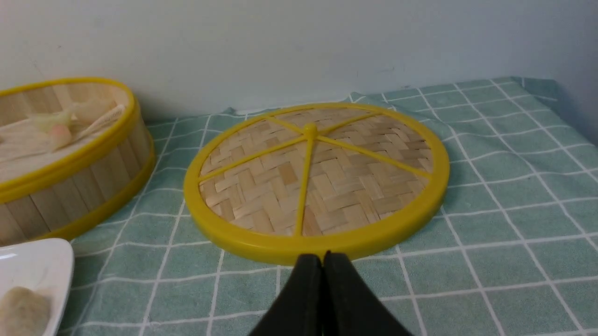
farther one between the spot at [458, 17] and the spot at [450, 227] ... the spot at [458, 17]
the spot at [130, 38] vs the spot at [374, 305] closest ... the spot at [374, 305]
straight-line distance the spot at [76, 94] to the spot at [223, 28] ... 193 mm
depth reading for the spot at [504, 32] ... 541 mm
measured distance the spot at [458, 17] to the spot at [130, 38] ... 397 mm
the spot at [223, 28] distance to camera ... 505 mm
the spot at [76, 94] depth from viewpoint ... 510 mm
